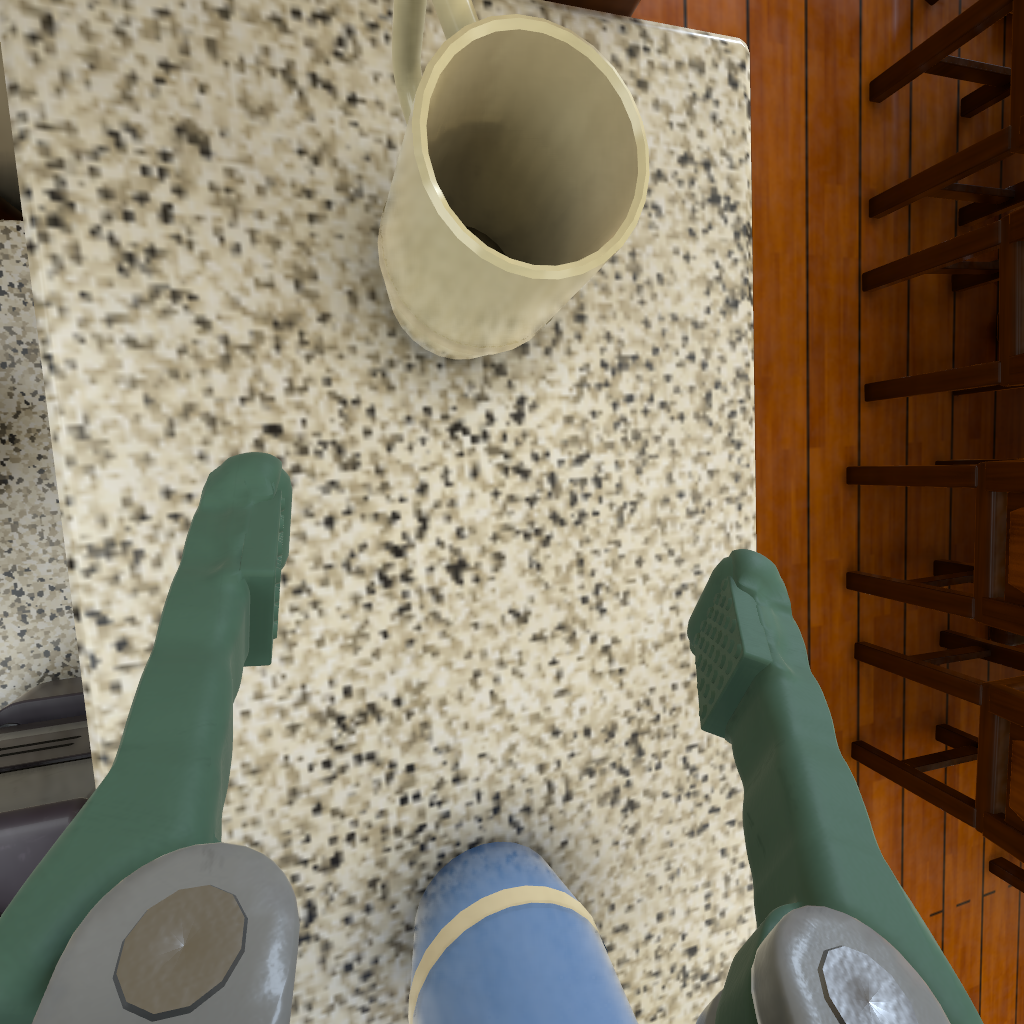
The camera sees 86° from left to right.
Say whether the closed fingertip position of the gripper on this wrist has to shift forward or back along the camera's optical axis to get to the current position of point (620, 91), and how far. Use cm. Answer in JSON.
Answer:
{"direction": "forward", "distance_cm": 3.1}

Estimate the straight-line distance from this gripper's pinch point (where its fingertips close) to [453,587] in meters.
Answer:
0.167

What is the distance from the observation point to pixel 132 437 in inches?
9.83

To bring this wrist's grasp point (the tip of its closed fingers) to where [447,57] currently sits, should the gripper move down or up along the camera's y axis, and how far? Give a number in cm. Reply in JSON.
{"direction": "up", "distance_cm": 13.6}

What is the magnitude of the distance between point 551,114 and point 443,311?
0.077m

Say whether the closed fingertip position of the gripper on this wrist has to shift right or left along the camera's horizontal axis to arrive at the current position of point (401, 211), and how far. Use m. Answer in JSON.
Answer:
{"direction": "left", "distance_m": 0.035}

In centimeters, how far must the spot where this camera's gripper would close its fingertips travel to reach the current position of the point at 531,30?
15.1

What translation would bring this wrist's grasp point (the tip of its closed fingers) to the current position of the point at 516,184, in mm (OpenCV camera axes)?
(4, -156, 109)

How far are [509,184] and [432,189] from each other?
4.37 inches

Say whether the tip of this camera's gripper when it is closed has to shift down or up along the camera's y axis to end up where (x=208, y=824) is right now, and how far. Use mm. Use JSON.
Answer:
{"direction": "down", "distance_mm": 23}

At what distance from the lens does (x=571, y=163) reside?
20.8 centimetres

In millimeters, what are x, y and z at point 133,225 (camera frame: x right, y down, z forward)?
(-169, -128, 244)

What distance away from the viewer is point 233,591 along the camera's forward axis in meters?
0.088

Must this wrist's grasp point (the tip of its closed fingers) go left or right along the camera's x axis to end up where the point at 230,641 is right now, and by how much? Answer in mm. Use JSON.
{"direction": "left", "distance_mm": 40}

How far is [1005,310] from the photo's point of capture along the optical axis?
4.626ft

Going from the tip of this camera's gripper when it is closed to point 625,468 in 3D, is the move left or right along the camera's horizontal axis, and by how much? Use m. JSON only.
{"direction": "right", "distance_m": 0.068}

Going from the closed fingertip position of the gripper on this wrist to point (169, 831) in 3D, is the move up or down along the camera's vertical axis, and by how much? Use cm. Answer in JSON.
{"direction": "down", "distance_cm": 2.2}

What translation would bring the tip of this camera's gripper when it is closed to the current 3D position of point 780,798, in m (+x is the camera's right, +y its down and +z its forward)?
(0.042, 0.033, -0.054)

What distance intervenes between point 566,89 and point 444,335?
94 millimetres

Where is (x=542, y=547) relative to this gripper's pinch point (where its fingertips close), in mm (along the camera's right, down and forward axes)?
(19, 10, 174)
